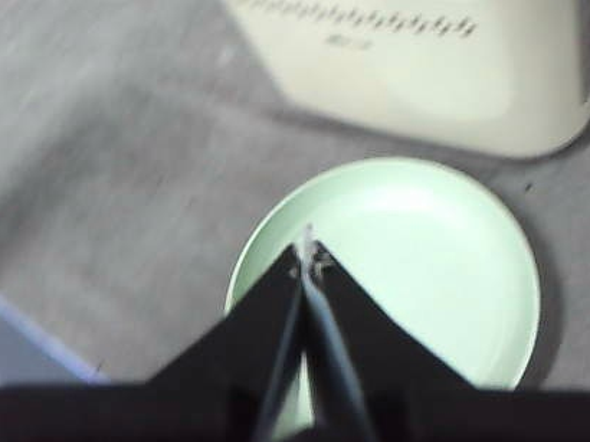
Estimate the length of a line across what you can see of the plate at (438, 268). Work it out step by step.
Real size: about 19.1 cm
Edges: (265, 218), (540, 298)
Size in the image = sqrt((540 - 265)^2 + (298 - 218)^2) = 286 px
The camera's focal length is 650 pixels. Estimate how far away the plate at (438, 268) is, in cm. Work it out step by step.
Depth = focal length * real size / size in the image = 650 * 19.1 / 286 = 43.4 cm
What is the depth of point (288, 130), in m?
0.54
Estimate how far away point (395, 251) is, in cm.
44.1
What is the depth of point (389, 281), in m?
0.43
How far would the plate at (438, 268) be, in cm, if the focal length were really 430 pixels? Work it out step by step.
Depth = focal length * real size / size in the image = 430 * 19.1 / 286 = 28.7 cm
